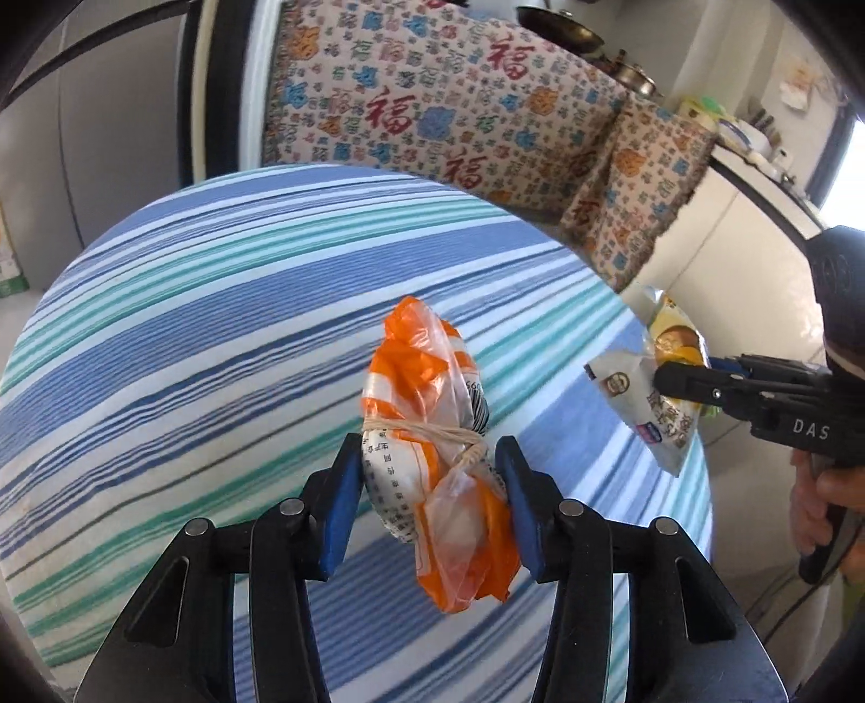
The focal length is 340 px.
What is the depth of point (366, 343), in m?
0.219
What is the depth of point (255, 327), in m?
0.199
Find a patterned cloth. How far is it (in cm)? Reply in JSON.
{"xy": [416, 86], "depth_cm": 60.5}
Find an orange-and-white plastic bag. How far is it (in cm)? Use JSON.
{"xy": [433, 489], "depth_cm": 9.8}
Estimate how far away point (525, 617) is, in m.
0.133
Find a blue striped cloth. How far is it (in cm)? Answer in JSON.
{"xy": [190, 367], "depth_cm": 16.7}
